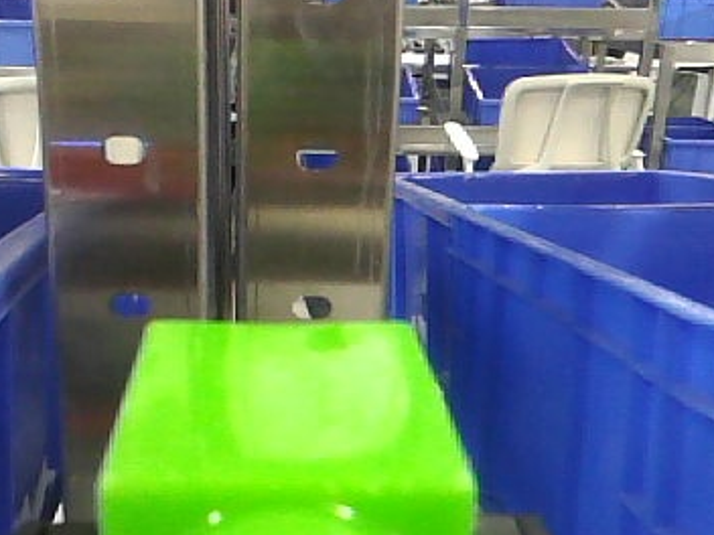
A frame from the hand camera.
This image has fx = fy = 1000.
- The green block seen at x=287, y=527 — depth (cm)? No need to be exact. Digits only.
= 8
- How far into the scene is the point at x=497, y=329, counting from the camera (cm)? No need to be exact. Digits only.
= 52
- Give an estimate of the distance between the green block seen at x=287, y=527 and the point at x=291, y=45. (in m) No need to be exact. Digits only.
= 0.24
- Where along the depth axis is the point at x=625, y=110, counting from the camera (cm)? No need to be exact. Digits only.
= 237
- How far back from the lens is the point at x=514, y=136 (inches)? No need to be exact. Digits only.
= 92
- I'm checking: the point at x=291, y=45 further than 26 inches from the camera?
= Nope
